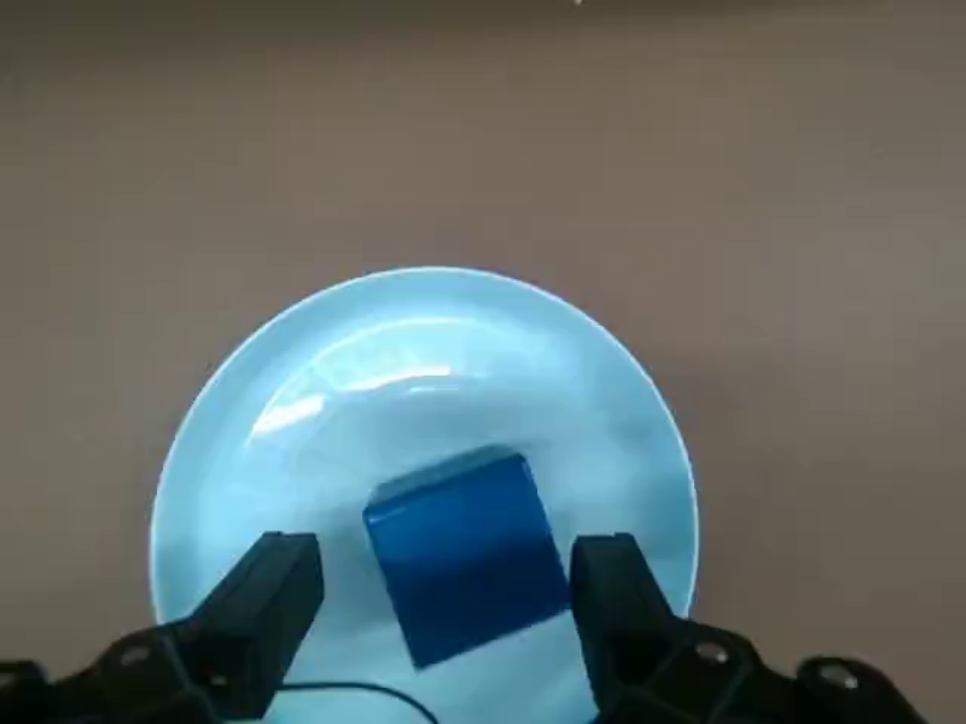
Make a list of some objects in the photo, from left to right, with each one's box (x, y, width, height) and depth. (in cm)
1. light blue plate: [151, 268, 546, 456]; 20.9 cm
2. blue cube: [364, 446, 205, 222]; 17.3 cm

